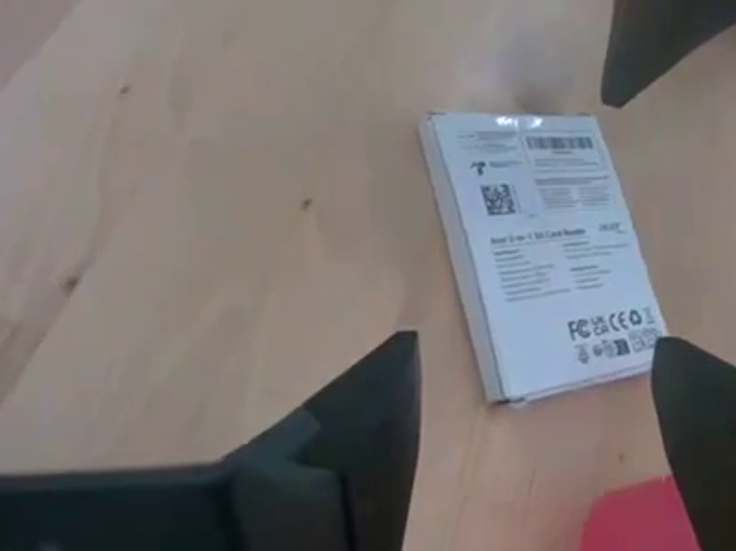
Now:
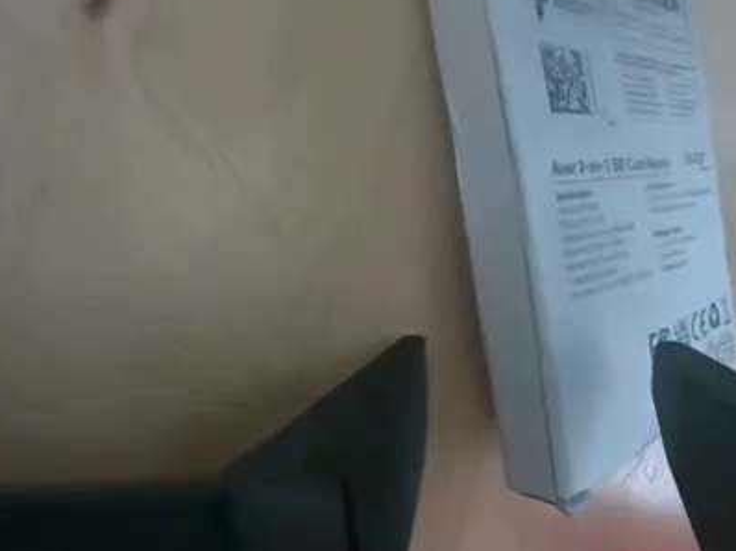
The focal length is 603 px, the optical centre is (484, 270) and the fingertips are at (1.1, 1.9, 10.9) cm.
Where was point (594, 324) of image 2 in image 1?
[523, 314]
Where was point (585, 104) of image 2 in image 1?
[512, 208]
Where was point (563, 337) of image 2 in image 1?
[501, 320]
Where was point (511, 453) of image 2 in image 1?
[484, 382]
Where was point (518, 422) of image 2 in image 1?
[485, 365]
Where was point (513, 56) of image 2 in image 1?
[463, 193]
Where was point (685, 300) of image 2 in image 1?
[601, 306]
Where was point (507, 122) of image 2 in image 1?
[461, 223]
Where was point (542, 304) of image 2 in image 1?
[486, 305]
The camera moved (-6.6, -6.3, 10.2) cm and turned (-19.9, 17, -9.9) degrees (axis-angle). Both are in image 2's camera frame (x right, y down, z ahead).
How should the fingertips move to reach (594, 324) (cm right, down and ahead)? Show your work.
In image 1: (523, 314)
Lens distortion: small
Corrected for the turn = (523, 314) rotated by (19.9, -17, 9.9) degrees = (349, 88)
Shift in x = 349 - 594 = -245 px
Pixels from centre = 349 - 484 = -135 px
Depth = (focal length * move right - pixels from centre * move ahead) / shift = (603 * (-6.6) - (-135) * 10.2) / (-245) = (-3979.8 - (-1377)) / (-245) = -2602.8 / (-245) = 10.6 cm
Right of the camera = (x - centre x) * depth / focal length = (594 - 484) * 10.6 / 603 = 1.9 cm
Down from the camera = (y - centre y) * depth / focal length = (324 - 270) * 10.6 / 603 = 0.9 cm
Offset = (right, down, depth) - fingertips = (1.9, 0.9, 10.6) - (1.1, 1.9, 10.9) = (0.8, -1.0, -0.3) cm
Between the fingers? yes
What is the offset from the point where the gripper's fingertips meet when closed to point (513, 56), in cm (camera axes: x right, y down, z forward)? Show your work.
In image 1: (463, 193)
Lens distortion: small
Corrected for the turn = (463, 193) rotated by (19.9, -17, 9.9) degrees = (298, -72)
Shift in x = 298 - 513 = -215 px
Pixels from centre = 298 - 484 = -186 px
Depth = (focal length * move right - pixels from centre * move ahead) / shift = (603 * (-6.6) - (-186) * 10.2) / (-215) = (-3979.8 - (-1897.2)) / (-215) = -2082.6 / (-215) = 9.7 cm
Right of the camera = (x - centre x) * depth / focal length = (513 - 484) * 9.7 / 603 = 0.5 cm
Down from the camera = (y - centre y) * depth / focal length = (56 - 270) * 9.7 / 603 = -3.4 cm
Offset = (right, down, depth) - fingertips = (0.5, -3.4, 9.7) - (1.1, 1.9, 10.9) = (-0.6, -5.3, -1.2) cm
Between the fingers? no
